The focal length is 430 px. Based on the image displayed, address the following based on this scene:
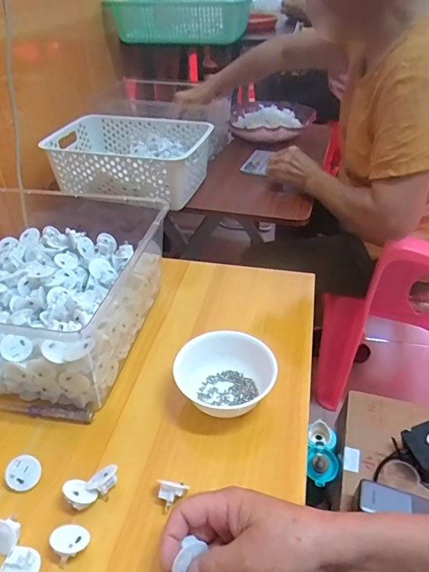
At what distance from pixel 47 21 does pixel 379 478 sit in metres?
1.177

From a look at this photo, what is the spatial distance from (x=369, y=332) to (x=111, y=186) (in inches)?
33.68

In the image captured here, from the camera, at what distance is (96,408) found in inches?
19.90

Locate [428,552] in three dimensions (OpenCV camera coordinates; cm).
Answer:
(16.0, 19.9, 32.2)

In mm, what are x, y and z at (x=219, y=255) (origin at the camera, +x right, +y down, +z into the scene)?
(11, -72, 1005)

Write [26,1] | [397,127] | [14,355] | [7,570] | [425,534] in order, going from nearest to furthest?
1. [425,534]
2. [7,570]
3. [14,355]
4. [397,127]
5. [26,1]

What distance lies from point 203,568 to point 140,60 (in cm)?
125.2

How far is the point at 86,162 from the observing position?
82.1cm

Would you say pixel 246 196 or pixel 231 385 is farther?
pixel 246 196

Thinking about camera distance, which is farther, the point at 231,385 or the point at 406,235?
the point at 406,235

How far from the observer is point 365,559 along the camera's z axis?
12.88 inches

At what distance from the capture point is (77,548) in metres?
0.373

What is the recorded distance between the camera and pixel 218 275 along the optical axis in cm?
73.1

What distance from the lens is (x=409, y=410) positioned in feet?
2.706

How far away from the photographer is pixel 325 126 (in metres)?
1.179

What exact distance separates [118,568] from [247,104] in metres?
1.116

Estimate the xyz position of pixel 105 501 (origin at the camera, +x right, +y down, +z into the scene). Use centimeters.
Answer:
(-10.6, 21.0, 42.2)

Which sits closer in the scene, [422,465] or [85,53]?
[422,465]

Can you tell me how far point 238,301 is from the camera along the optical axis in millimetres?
722

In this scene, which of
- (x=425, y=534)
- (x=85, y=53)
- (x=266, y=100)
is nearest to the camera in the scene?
(x=425, y=534)

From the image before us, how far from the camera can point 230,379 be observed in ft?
1.748

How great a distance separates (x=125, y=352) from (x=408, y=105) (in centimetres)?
54.7

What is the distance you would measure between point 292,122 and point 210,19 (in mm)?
325
